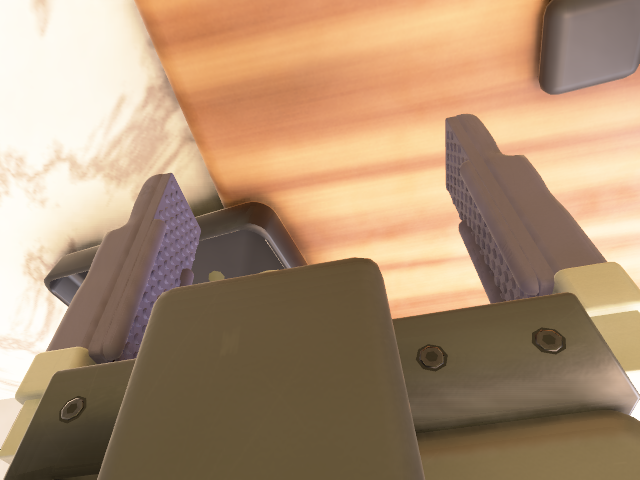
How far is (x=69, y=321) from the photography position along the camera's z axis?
10.4 cm

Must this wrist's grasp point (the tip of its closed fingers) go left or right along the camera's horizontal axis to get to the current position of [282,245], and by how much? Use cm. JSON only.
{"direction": "left", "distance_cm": 2.2}

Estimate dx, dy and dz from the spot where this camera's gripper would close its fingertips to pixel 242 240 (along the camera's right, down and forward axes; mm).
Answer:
(-53, 23, 151)

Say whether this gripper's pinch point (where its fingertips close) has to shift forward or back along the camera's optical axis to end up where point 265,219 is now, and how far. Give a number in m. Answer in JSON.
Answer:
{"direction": "forward", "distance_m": 0.117}

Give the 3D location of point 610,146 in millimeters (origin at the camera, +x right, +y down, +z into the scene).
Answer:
(186, -60, 276)

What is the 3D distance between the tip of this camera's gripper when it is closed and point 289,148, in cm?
11.8

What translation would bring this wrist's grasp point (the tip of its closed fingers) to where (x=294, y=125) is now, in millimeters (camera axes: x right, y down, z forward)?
(-13, -46, 101)

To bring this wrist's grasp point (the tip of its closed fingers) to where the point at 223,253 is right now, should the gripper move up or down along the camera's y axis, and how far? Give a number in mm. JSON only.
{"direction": "down", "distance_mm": 32}

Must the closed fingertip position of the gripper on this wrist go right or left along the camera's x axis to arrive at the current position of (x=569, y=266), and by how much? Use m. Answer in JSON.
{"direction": "right", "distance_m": 0.053}

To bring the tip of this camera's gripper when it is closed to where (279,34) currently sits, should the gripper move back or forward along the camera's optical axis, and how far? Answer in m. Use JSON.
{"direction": "forward", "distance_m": 0.067}

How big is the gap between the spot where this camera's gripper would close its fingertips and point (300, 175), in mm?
127

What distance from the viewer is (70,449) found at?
6.8 centimetres

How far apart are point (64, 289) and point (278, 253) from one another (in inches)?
7.63

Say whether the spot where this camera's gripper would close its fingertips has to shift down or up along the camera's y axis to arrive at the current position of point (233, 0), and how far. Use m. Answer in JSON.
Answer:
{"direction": "up", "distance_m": 0.096}

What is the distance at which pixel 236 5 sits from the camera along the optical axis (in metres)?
0.214

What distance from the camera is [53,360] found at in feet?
0.309

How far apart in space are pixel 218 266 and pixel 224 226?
67 mm

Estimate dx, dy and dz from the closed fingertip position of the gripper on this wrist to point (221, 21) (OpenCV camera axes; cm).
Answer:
(-4.7, -8.8, 6.2)

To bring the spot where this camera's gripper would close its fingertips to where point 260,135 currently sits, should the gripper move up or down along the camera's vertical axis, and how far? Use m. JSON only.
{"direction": "up", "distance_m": 0.041}

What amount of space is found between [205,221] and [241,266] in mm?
54
